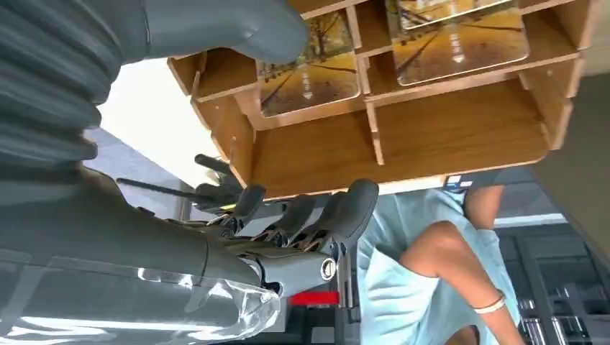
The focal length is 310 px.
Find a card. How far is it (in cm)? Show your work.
Pixel: (314, 82)
Edge pixels: (258, 75), (354, 52)
Apparent size = √((354 − 258)² + (75 − 52)²) = 99 px
True size ≈ 5.3 cm
Depth = focal length × true size / apparent size = 310 × 5.3 / 99 = 16.6 cm
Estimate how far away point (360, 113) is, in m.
0.23
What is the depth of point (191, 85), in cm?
18.6
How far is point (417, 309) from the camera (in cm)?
61.7
